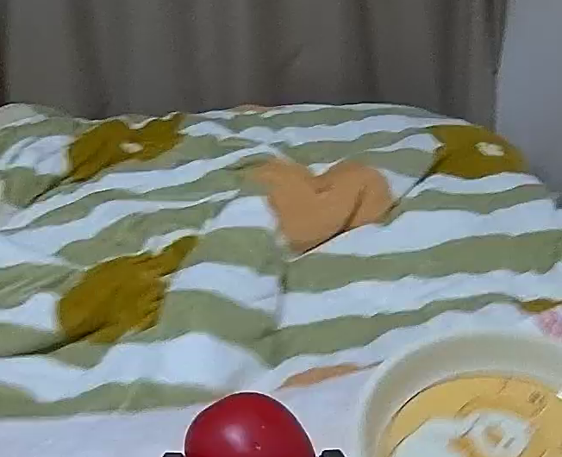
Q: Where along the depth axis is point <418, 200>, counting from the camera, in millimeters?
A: 993 millimeters.
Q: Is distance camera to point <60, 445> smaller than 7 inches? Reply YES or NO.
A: NO.
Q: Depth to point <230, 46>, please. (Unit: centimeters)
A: 140.1 centimeters.
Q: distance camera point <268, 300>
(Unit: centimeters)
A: 77.6 centimeters.
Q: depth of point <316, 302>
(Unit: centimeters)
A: 81.2 centimeters.
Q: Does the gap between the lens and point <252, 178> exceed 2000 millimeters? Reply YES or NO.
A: NO.
